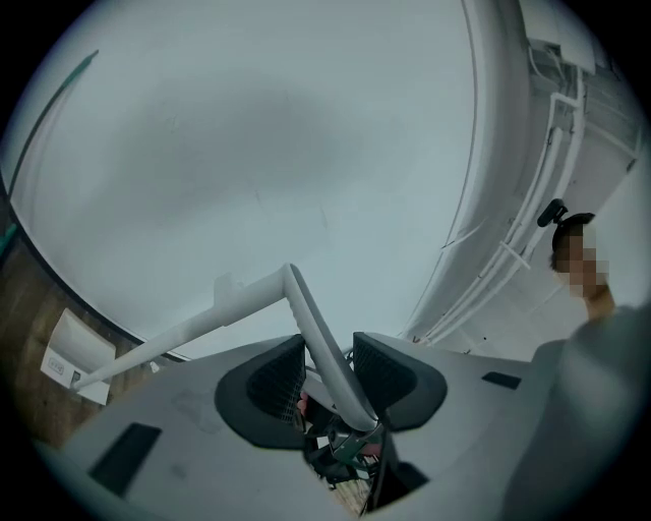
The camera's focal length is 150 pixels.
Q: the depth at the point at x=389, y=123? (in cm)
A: 37.4
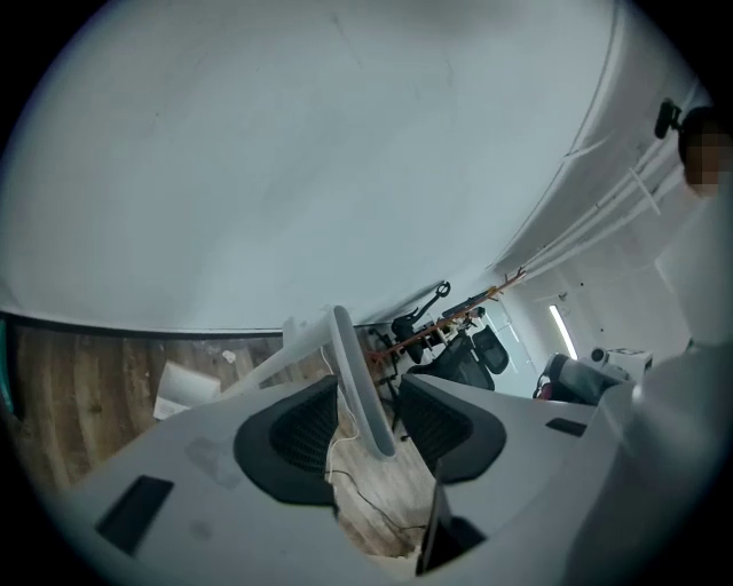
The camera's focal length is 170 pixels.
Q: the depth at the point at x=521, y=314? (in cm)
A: 324.3
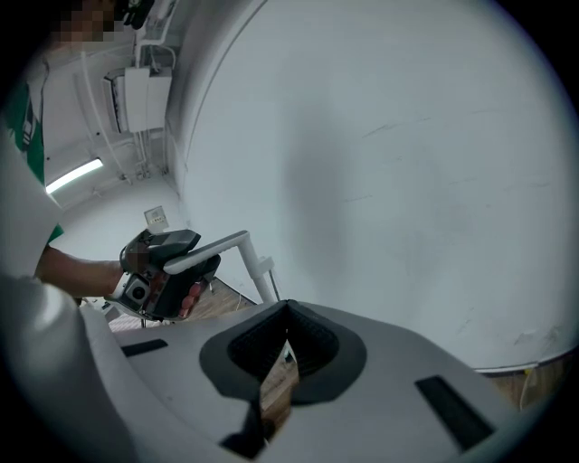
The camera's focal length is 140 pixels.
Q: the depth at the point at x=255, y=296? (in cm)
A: 141.3
